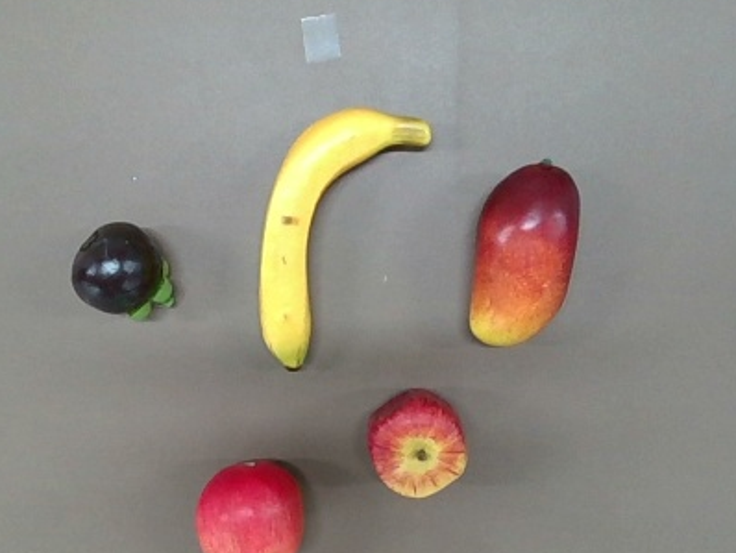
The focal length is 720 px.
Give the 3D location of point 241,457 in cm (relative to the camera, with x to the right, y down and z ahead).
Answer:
(-9.5, 13.6, 52.6)

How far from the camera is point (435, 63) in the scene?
491 mm

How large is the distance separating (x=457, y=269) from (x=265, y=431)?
0.184 metres

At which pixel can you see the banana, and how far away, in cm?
(302, 221), 47.0 cm

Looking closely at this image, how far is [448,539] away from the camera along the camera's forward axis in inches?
20.98

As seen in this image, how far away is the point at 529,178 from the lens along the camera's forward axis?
458 mm

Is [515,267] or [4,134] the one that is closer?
[515,267]

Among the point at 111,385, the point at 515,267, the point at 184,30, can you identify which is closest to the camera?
the point at 515,267

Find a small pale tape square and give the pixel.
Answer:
(318,37)

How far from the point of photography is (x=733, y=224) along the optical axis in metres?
0.503

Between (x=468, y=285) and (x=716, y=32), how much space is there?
0.746 ft

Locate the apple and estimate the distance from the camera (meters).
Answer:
(417, 442), 0.465 meters

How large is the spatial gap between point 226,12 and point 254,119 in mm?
74

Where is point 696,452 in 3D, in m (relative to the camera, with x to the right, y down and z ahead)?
(0.232, 0.125, 0.523)

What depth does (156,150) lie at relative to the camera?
49.9cm

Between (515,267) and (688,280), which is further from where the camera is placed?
(688,280)

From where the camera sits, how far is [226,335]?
0.515 m

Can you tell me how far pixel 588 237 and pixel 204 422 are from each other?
0.305 metres

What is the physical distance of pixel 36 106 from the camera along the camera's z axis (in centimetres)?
49.5

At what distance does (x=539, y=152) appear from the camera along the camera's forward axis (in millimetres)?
498
